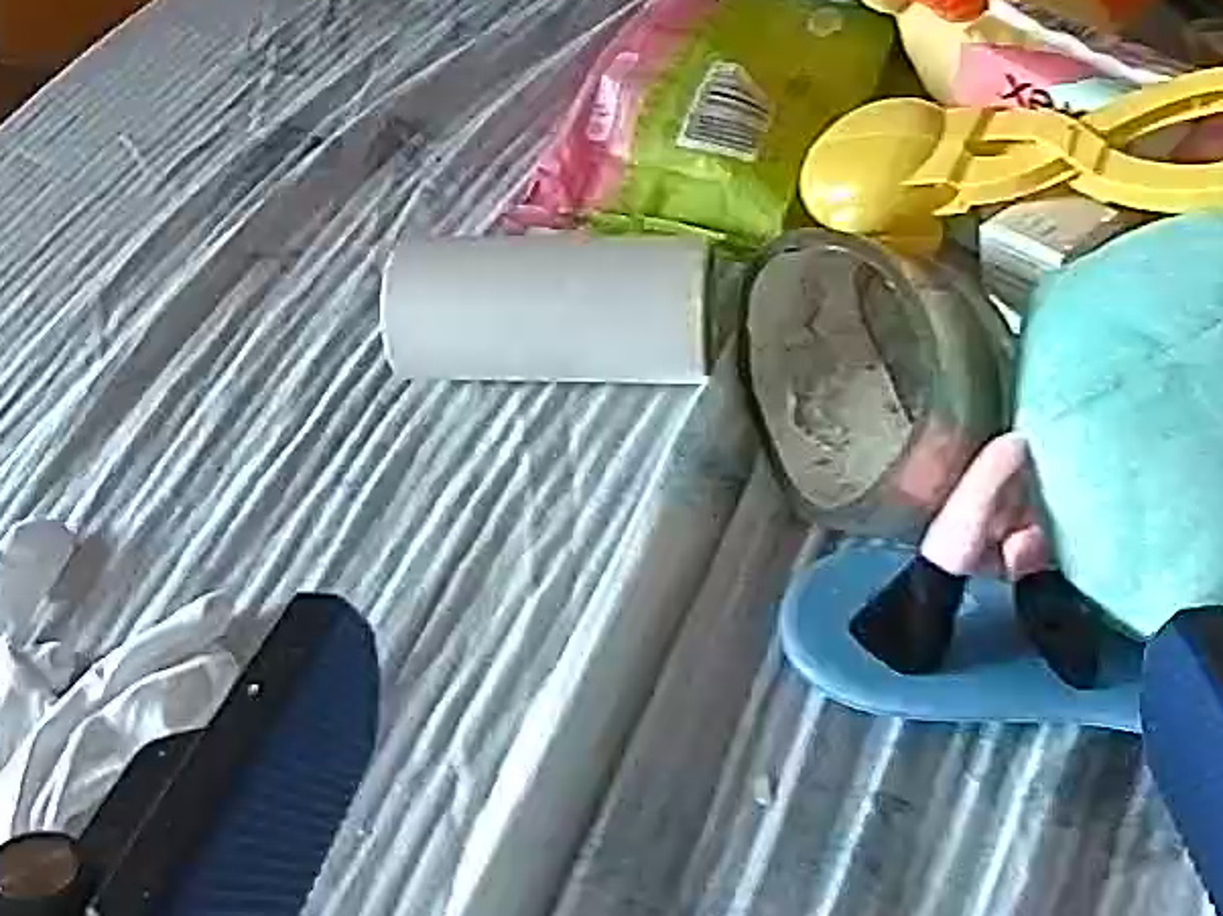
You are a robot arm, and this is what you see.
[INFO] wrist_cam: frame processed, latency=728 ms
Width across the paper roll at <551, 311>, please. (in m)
0.046

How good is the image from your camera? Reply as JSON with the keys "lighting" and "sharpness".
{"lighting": "bright", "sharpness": "somewhat soft"}

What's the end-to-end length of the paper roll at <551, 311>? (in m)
0.099

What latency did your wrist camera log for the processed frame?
728 ms

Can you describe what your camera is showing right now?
Two dark blue gripper fingers reach over a wrinkled, pale striped cloth holding a white roll, a clear jar, a pink and green packet, a yellow plastic tool and a round turquoise object above a blue board.

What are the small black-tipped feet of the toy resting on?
a light blue board

